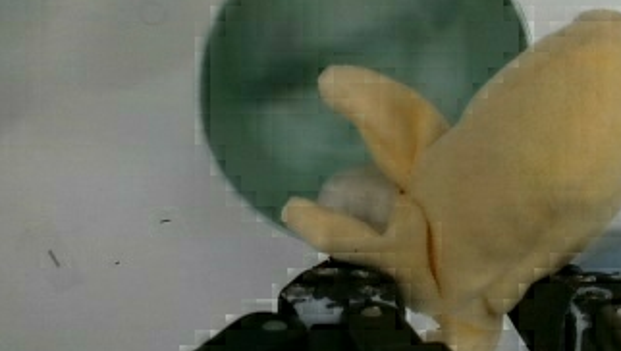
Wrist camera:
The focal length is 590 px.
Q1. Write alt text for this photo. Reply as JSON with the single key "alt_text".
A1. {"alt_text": "A soft yellow object in front of a round green item on a pale surface, with black gripper parts at the bottom edge"}

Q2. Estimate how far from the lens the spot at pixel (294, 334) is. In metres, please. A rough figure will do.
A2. 0.11

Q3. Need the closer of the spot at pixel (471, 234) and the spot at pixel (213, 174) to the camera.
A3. spot at pixel (471, 234)

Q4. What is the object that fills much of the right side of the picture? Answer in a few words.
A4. a soft-looking yellow object with finger-like lobes

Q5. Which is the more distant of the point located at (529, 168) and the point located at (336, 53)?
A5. point located at (336, 53)

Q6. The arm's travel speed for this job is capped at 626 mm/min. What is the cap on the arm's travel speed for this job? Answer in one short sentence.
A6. The arm's travel speed is capped at 626 mm/min.

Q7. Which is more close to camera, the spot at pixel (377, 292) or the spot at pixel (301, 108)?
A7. spot at pixel (377, 292)

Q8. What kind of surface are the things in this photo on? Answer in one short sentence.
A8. They are on a plain, pale grey or white surface.

